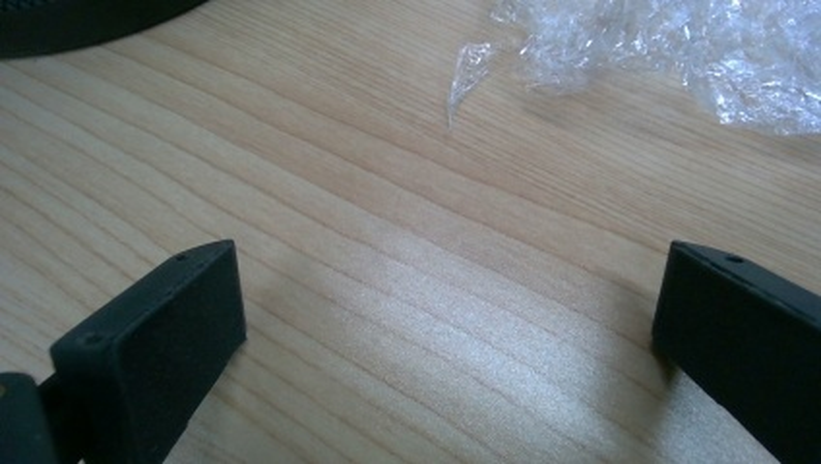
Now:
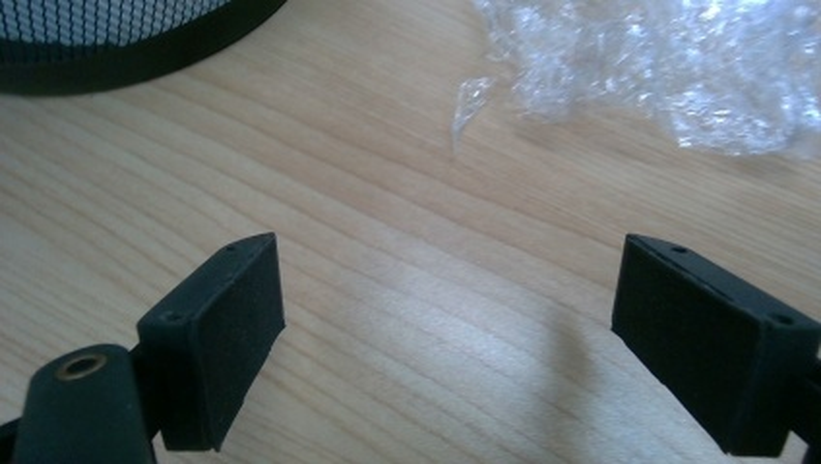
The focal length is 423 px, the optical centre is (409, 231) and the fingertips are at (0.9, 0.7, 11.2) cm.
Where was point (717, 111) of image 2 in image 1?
[763, 82]
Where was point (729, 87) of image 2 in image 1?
[776, 56]
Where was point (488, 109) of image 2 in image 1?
[491, 79]
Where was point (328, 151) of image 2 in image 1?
[303, 126]
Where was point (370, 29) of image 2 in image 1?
out of view
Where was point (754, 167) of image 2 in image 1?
[803, 149]
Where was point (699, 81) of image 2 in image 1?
[740, 49]
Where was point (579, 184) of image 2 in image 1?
[596, 167]
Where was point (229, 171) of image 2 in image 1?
[187, 146]
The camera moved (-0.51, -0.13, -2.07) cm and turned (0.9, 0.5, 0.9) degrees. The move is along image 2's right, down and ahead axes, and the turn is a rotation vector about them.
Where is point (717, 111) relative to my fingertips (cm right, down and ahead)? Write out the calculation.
Same point in image 1: (763, 82)
Lens distortion: small
Without the rotation = (763, 82) rotated by (-0.9, -0.5, -0.9) degrees = (753, 85)
Parallax in x = 753 - 717 = 36 px
Pixels from centre = 753 - 409 = 344 px
Depth = (focal length · move right - pixels from centre · move ahead) / parallax = (423 · (-0.51) - 344 · (-2.07)) / 36 = (-215.73 - (-712.08)) / 36 = 496.35 / 36 = 13.8 cm
Right of the camera ≈ 10.2 cm
Down from the camera ≈ -4.0 cm
Offset = (right, down, depth) - fingertips = (10.2, -4.0, 13.8) - (0.9, 0.7, 11.2) = (9.3, -4.7, 2.6) cm
Would the fingertips close on that exact spot? no
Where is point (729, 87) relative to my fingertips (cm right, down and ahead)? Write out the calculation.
Same point in image 1: (776, 56)
Lens distortion: small
Without the rotation = (776, 56) rotated by (-0.9, -0.5, -0.9) degrees = (765, 59)
Parallax in x = 765 - 729 = 36 px
Pixels from centre = 765 - 409 = 356 px
Depth = (focal length · move right - pixels from centre · move ahead) / parallax = (423 · (-0.51) - 356 · (-2.07)) / 36 = (-215.73 - (-736.92)) / 36 = 521.19 / 36 = 14.5 cm
Right of the camera = (x - centre x) · depth / focal length = (729 - 409) · 14.5 / 423 = 11.0 cm
Down from the camera = (y - centre y) · depth / focal length = (87 - 231) · 14.5 / 423 = -4.9 cm
Offset = (right, down, depth) - fingertips = (11.0, -4.9, 14.5) - (0.9, 0.7, 11.2) = (10.1, -5.6, 3.3) cm
Would the fingertips close on that exact spot? no
